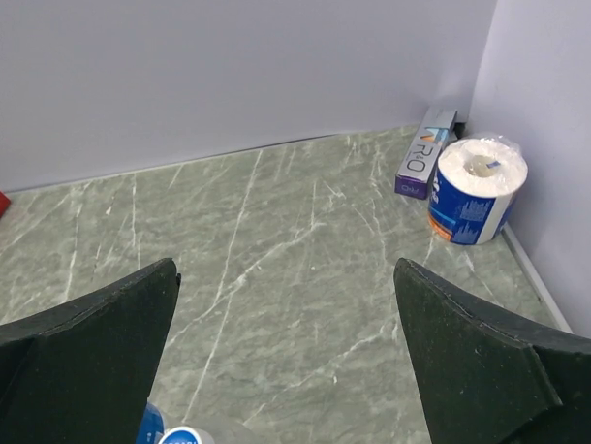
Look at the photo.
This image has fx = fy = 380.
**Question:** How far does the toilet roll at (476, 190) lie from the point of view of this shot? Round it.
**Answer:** About 45 cm

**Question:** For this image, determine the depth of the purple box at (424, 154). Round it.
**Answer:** About 59 cm

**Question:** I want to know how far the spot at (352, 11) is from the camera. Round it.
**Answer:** About 54 cm

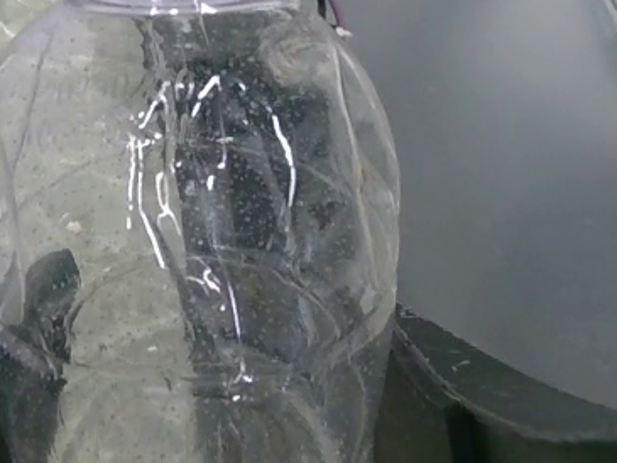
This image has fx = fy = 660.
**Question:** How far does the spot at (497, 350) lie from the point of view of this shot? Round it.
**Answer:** About 54 cm

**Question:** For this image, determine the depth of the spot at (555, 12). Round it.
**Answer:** About 74 cm

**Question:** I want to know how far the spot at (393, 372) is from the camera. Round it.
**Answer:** About 10 cm

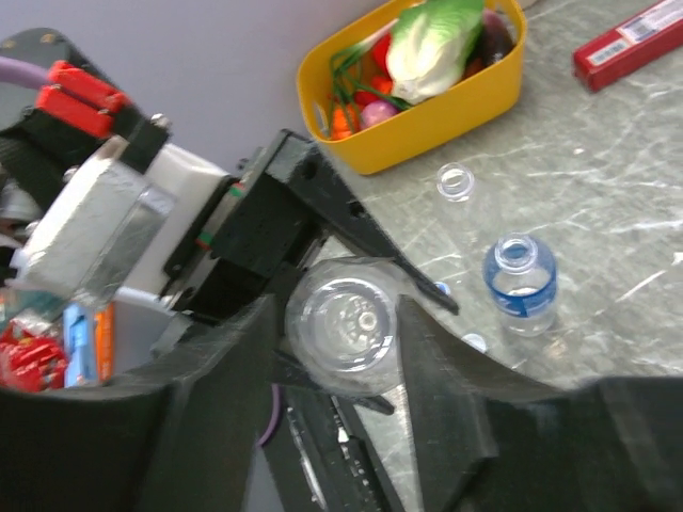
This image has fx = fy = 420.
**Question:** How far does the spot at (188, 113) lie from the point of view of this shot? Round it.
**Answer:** About 66 cm

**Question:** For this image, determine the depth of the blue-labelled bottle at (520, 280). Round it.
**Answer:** About 35 cm

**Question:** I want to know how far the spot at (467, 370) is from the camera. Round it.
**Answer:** About 8 cm

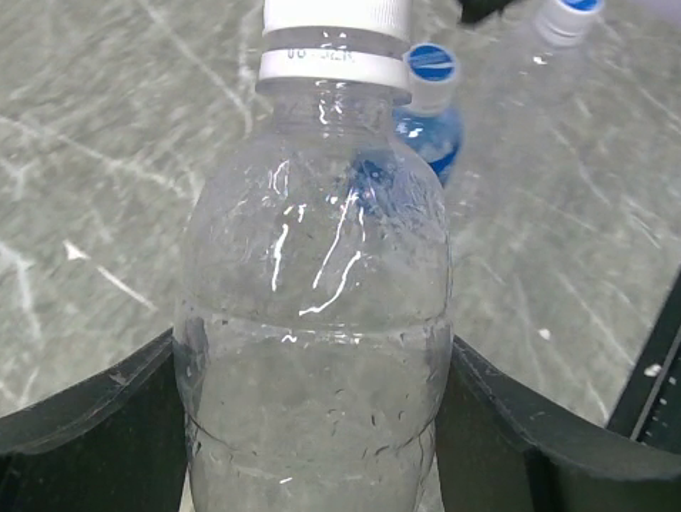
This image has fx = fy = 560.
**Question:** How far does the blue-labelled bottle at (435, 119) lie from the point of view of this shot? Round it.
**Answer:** About 30 cm

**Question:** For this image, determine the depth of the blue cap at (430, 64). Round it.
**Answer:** About 29 cm

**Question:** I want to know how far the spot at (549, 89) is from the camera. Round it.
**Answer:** About 36 cm

